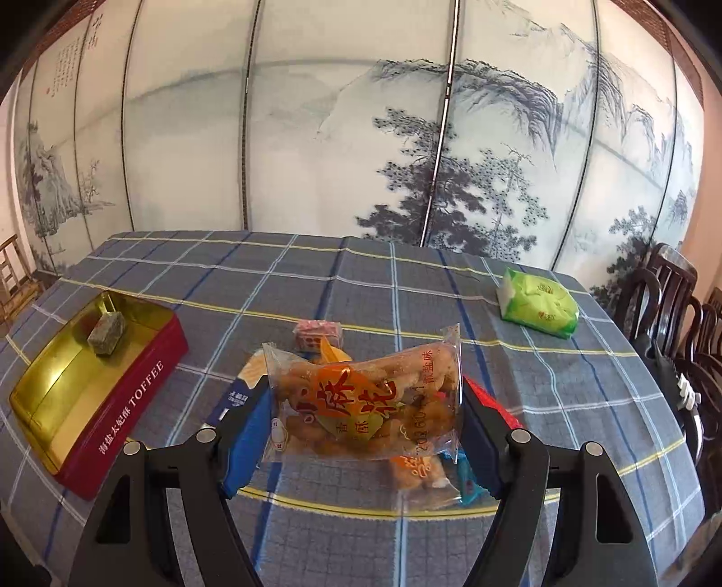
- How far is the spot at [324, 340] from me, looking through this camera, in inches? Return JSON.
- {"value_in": 10}
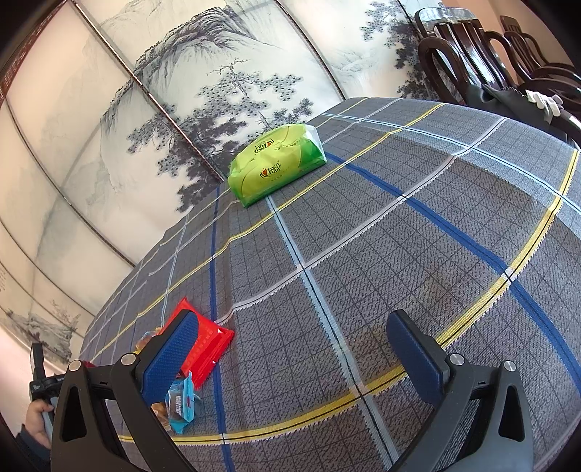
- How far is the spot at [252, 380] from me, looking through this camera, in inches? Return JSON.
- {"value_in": 5}
